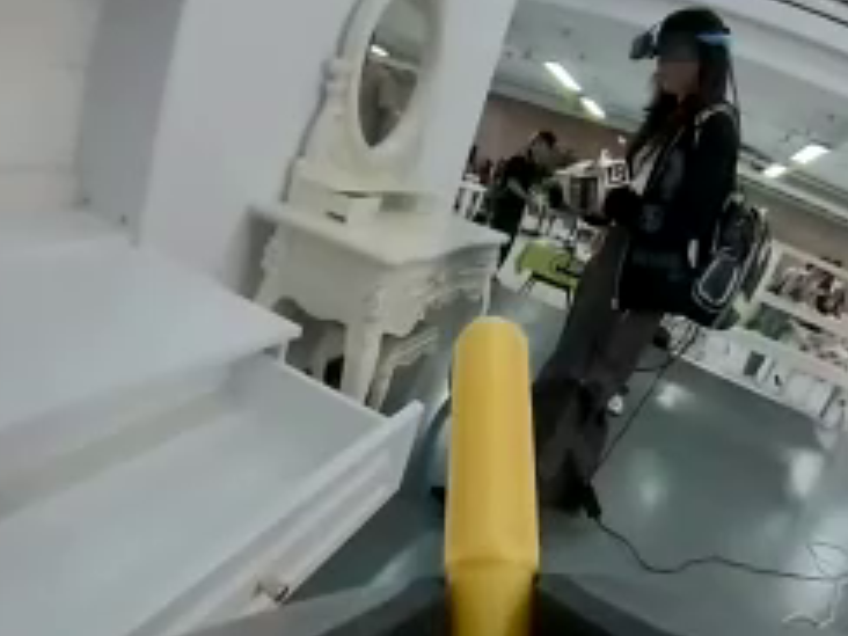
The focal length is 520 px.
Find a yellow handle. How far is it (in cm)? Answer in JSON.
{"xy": [488, 457], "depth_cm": 11.8}
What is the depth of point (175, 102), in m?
0.94
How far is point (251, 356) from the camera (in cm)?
70.1
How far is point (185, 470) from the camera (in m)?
0.55
